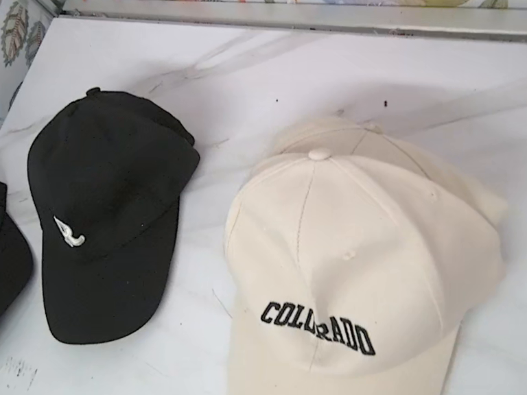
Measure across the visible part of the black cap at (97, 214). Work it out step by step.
True size ≈ 24.1 cm
Opposite edges: (64, 342), (130, 94)
Size in pixels = √((130 - 64)² + (342 - 94)²) = 257 px
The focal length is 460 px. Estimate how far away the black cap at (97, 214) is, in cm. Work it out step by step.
Depth = focal length · true size / size in pixels = 460 · 24.1 / 257 = 43.1 cm
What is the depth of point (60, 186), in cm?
41.9
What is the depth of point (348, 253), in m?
0.28
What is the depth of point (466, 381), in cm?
31.8
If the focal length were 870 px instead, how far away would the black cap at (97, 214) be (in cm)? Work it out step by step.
Depth = focal length · true size / size in pixels = 870 · 24.1 / 257 = 81.6 cm
